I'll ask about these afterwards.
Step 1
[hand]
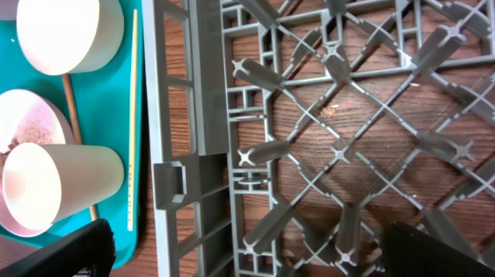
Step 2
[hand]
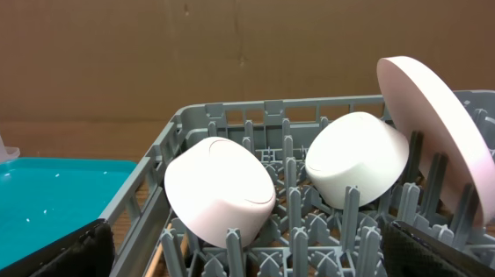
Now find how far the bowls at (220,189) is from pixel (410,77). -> Around 0.181 m, point to point.
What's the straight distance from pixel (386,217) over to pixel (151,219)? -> Straight line: 0.254 m.
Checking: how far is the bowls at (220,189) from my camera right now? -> It's roughly 0.247 m from the lens.
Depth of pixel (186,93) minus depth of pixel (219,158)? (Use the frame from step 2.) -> 0.358 m more distance.
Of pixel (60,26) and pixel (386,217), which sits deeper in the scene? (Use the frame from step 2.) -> pixel (60,26)
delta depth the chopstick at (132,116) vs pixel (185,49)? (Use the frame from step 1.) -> by 0.093 m
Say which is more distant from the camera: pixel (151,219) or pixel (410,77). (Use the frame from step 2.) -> Pixel (151,219) is farther.
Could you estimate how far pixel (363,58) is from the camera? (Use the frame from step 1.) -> Somewhere near 0.217 m.
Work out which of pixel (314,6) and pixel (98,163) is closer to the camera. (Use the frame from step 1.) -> That would be pixel (314,6).
